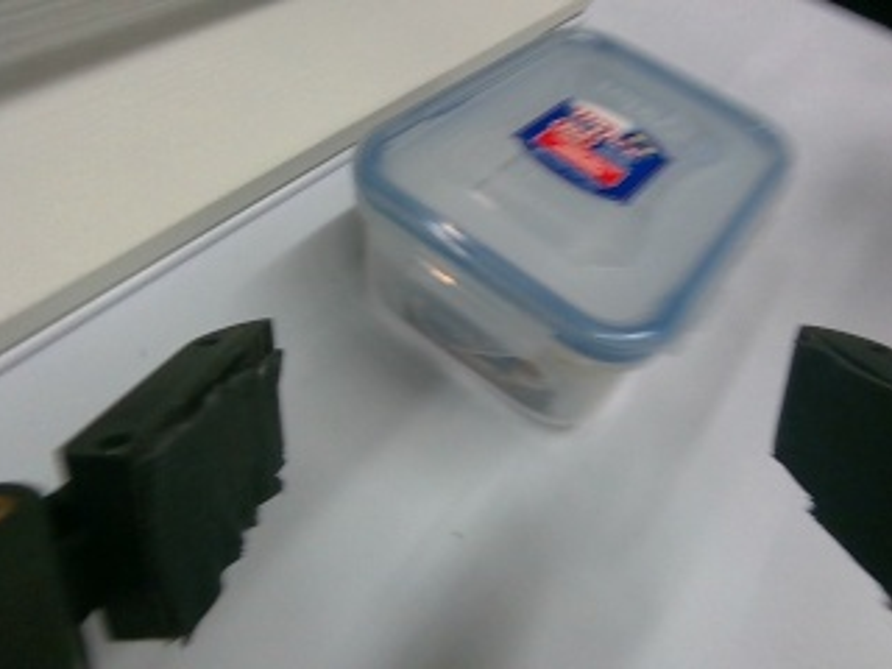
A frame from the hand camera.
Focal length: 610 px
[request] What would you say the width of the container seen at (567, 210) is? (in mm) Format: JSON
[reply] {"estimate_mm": 89}
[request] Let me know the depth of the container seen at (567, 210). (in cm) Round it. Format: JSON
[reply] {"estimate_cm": 15}
